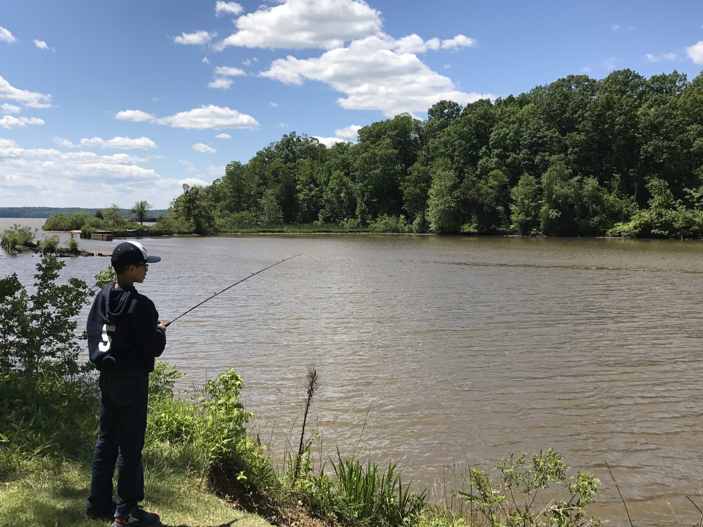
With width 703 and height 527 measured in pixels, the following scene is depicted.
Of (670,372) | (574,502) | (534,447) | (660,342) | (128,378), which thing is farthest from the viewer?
(660,342)

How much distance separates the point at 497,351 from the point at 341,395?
541 centimetres

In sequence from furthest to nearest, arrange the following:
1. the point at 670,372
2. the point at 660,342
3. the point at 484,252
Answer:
the point at 484,252
the point at 660,342
the point at 670,372

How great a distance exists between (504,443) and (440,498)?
224 cm

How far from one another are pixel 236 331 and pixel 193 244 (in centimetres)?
5026

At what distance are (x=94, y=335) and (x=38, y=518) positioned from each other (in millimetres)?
1472

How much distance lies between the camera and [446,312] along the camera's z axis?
20243 millimetres

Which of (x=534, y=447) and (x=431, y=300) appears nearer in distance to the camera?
(x=534, y=447)

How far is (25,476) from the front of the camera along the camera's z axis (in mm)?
4993

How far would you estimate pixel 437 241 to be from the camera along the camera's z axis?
7246 cm

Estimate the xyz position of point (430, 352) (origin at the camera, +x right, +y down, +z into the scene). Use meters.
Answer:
(1.94, 2.21, 14.45)

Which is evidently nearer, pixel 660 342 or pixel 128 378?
pixel 128 378

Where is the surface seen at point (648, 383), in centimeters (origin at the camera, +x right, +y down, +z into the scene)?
(600, 243, 1210)

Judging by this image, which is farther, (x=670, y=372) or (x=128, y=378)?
(x=670, y=372)

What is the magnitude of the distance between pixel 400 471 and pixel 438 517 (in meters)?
2.27

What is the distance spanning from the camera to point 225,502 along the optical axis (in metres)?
5.35

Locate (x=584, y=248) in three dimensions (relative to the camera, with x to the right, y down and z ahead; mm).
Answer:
(21632, -1407, 55527)

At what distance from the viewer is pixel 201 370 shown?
12.1 metres

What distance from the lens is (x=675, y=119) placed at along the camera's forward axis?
79.9m

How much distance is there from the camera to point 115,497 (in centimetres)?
495

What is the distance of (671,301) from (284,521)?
2159 centimetres

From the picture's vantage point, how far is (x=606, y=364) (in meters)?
13.5

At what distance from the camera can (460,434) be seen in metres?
9.01
